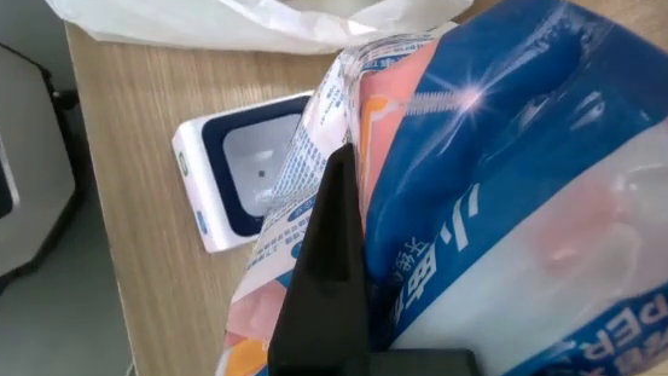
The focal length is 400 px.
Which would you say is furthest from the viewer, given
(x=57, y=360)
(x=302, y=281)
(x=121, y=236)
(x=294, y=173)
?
(x=57, y=360)

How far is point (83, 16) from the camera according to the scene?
26.9cm

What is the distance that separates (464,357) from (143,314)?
29.0 cm

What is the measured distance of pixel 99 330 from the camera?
895 mm

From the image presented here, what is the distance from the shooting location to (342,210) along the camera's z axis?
8.8 centimetres

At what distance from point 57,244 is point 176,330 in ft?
2.497

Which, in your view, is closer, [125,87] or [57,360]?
[125,87]

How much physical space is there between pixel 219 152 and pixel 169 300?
122mm

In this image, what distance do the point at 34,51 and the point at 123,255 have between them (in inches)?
34.68

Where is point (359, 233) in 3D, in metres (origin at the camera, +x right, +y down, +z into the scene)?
(0.005, 0.009, 0.082)

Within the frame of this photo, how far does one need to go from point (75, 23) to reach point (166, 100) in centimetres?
8.3

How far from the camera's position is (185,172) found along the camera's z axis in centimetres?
29.3

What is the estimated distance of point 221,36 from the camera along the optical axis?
0.293 m

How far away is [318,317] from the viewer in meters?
0.069

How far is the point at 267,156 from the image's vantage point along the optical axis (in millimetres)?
281

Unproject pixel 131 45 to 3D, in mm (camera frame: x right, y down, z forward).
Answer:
(-160, -113, 311)

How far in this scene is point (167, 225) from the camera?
306mm

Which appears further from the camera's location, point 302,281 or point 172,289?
point 172,289

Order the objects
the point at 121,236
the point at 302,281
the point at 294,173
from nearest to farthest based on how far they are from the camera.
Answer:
the point at 302,281 < the point at 294,173 < the point at 121,236

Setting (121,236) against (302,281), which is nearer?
(302,281)

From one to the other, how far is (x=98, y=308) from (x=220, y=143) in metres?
0.831

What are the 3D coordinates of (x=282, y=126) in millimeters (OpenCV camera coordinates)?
(-37, -45, 286)

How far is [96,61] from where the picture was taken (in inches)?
11.80
